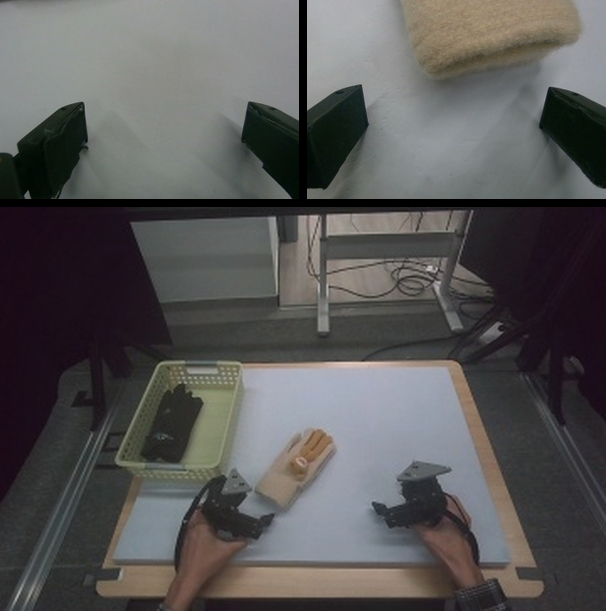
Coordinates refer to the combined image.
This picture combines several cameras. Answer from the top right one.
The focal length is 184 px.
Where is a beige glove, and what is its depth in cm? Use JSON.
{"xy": [491, 32], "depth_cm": 7.5}
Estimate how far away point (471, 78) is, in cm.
10.9
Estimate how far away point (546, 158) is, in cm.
9.1
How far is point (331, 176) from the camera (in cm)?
6.4
